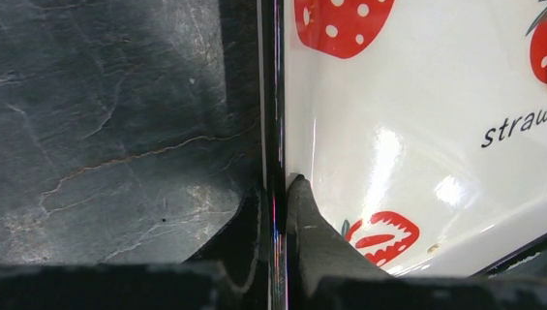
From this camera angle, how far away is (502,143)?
212mm

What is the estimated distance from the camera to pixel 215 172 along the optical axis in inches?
5.51

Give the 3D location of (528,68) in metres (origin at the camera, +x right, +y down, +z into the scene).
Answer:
(0.116, -0.040, 0.186)

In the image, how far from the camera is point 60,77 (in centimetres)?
10.2

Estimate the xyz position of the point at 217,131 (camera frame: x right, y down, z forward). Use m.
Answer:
(-0.017, -0.007, 0.131)

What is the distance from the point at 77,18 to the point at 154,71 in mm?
22

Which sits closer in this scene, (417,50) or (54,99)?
(54,99)

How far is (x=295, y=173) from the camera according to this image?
15.3cm

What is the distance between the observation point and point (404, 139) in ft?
0.57

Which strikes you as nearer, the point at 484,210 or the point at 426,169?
the point at 426,169

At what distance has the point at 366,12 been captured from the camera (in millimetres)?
129

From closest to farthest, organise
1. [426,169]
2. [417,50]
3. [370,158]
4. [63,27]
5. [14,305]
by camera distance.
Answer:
1. [14,305]
2. [63,27]
3. [417,50]
4. [370,158]
5. [426,169]

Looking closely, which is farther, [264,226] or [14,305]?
[264,226]

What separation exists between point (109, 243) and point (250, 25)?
0.268 feet

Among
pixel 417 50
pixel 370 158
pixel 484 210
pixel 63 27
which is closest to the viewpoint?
pixel 63 27

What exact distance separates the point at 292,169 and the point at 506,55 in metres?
0.11

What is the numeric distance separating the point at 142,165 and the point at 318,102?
6.0 cm

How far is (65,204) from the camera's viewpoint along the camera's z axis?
0.12 m

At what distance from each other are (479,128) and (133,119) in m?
0.16

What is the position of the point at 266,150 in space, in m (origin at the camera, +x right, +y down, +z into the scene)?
(-0.002, -0.002, 0.140)

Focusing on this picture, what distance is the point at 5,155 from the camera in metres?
0.11

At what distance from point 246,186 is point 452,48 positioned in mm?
94

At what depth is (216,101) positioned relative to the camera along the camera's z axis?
0.12m
